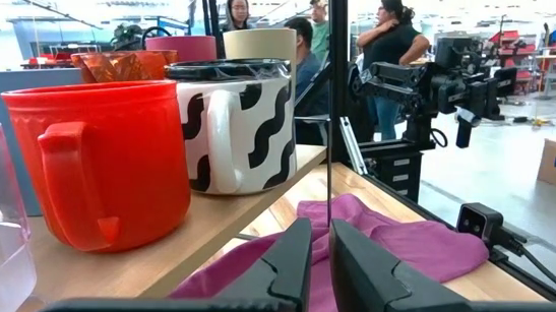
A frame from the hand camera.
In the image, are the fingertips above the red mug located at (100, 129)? no
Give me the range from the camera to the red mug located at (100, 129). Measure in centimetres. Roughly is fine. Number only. 15
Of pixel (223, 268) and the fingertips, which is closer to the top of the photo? the fingertips
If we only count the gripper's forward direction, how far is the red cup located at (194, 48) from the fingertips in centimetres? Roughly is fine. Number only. 28
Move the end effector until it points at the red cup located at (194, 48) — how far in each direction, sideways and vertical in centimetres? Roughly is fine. 12 to the left / 7 up
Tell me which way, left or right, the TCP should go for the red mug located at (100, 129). left
